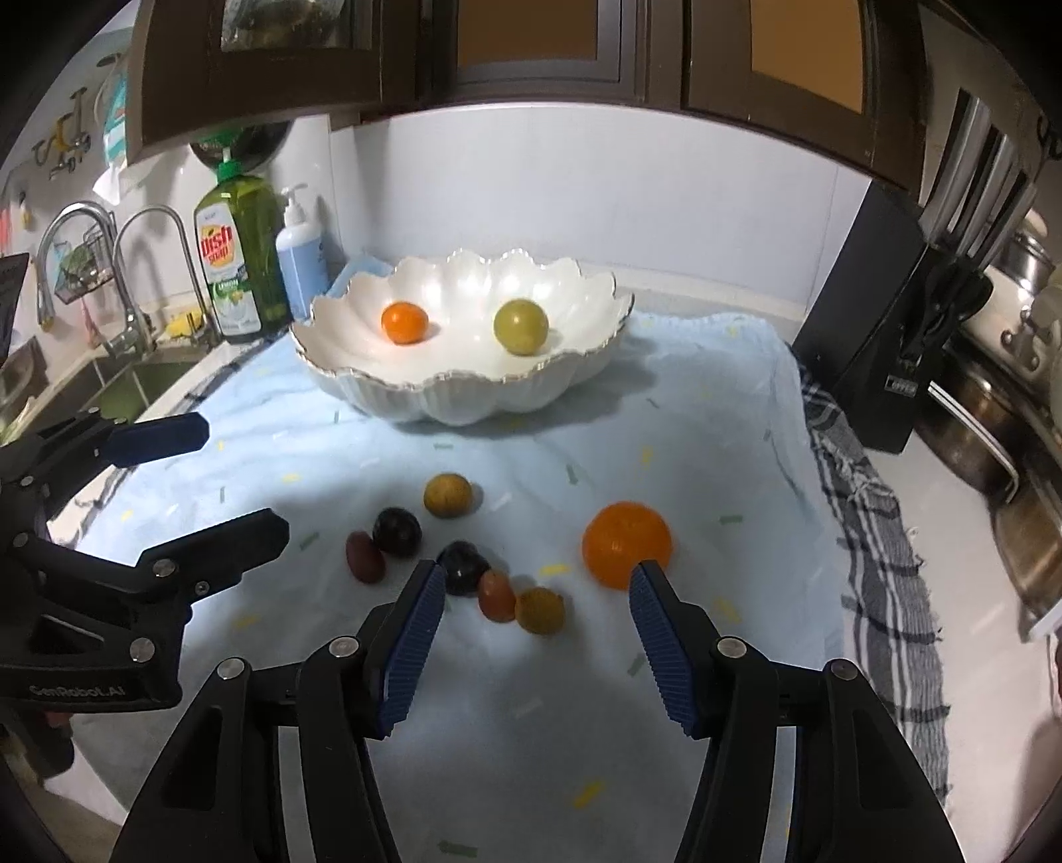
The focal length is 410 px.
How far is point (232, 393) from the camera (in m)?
0.32
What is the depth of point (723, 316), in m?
0.38
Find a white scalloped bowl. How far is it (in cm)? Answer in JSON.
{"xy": [455, 379], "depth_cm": 21.0}
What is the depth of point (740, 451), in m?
0.27
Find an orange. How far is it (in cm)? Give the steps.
Location: (624, 534)
Edge pixels: (585, 564), (664, 522)
Apparent span = √((664 − 585)² + (564 − 522)²) = 89 px
Actual span ≈ 4.3 cm
Distance = focal length × actual span ÷ apparent span = 410 × 4.3 ÷ 89 = 19.8 cm
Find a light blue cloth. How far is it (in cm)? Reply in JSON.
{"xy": [532, 747], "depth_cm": 13.6}
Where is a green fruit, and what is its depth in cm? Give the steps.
Location: (522, 324)
Edge pixels: (502, 346), (540, 308)
Apparent span = √((540 − 502)² + (346 − 308)²) = 54 px
Actual span ≈ 4.6 cm
Distance = focal length × actual span ÷ apparent span = 410 × 4.6 ÷ 54 = 34.9 cm
